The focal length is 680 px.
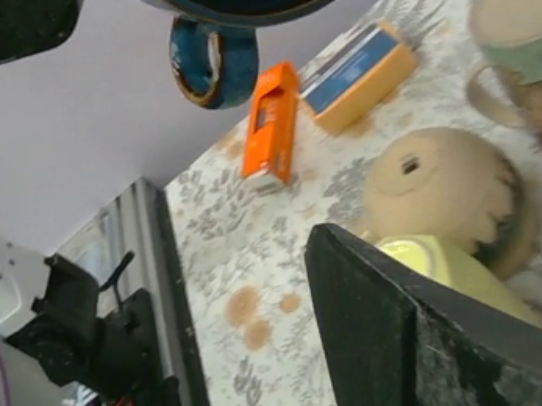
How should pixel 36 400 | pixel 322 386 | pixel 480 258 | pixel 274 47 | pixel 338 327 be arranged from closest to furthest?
pixel 338 327 → pixel 480 258 → pixel 322 386 → pixel 36 400 → pixel 274 47

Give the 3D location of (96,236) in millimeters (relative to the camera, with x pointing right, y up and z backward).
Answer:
(-231, -45, -872)

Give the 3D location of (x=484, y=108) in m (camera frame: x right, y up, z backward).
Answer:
(0.155, 0.071, -0.530)

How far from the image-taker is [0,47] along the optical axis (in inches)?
13.93

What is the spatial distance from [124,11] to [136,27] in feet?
0.079

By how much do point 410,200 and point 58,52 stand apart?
492 mm

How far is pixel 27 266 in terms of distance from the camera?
54.2 cm

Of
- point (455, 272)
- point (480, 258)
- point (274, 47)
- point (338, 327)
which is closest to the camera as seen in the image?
point (338, 327)

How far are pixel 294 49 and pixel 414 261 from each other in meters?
0.496

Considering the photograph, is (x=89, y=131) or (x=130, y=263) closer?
(x=130, y=263)

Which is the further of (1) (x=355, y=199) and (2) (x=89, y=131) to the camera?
(2) (x=89, y=131)

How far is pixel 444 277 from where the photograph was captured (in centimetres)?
36.8

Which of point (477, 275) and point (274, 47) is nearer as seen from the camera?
point (477, 275)

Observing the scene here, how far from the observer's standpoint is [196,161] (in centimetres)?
82.4

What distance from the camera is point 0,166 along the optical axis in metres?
0.829

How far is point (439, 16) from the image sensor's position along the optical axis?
681 millimetres

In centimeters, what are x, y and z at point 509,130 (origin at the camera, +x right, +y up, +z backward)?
(17.8, 5.7, -55.0)

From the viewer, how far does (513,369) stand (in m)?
0.075

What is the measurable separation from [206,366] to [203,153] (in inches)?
11.75

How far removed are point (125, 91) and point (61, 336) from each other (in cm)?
36.0

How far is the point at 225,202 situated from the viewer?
734 millimetres

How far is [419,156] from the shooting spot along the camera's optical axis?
0.457 meters

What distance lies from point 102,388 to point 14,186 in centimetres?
35.3
